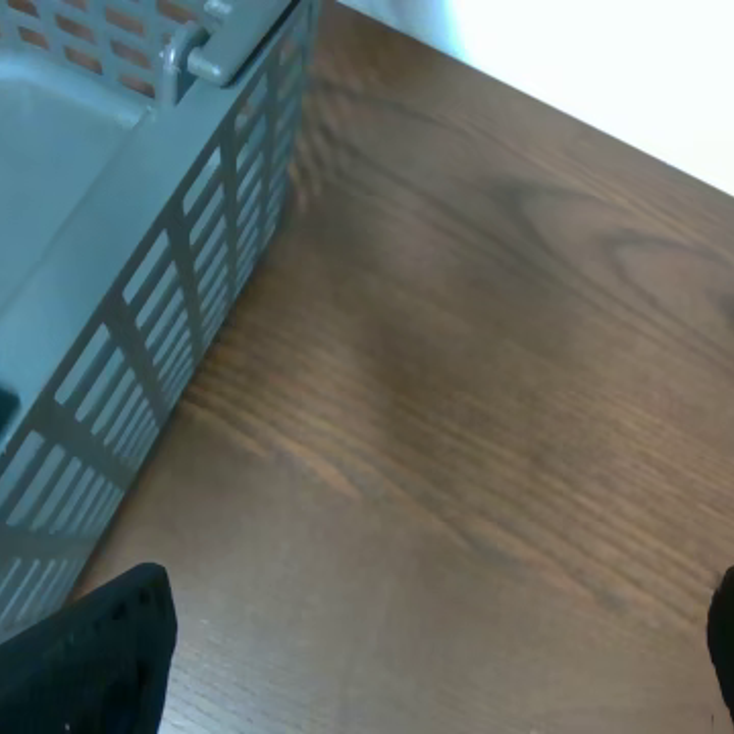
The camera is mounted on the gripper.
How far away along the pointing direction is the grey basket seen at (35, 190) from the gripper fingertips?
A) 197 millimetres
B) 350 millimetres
B)
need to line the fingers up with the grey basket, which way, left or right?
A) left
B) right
A)
